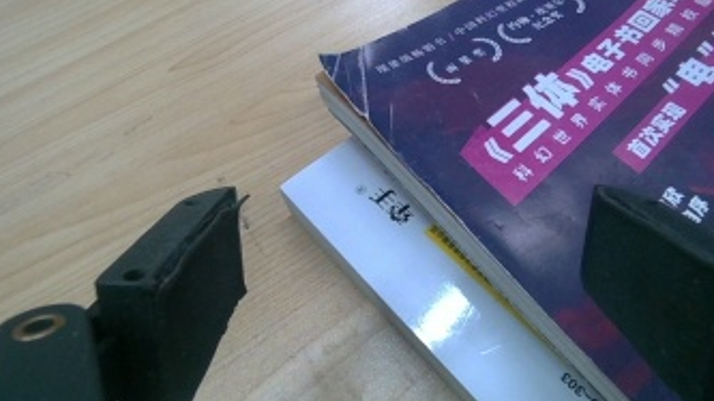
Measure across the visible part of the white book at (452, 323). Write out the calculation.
Real size ≈ 2.4 cm
Edge pixels: (424, 350), (485, 293)
Size in the image = √((485 - 424)² + (350 - 293)²) = 83 px
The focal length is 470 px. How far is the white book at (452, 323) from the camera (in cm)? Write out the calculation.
Distance = focal length × real size / size in the image = 470 × 2.4 / 83 = 13.6 cm
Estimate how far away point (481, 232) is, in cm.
12.5
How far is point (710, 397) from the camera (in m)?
0.061
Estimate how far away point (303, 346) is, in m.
0.149
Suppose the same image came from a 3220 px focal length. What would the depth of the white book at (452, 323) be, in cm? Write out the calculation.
Distance = focal length × real size / size in the image = 3220 × 2.4 / 83 = 93.1 cm
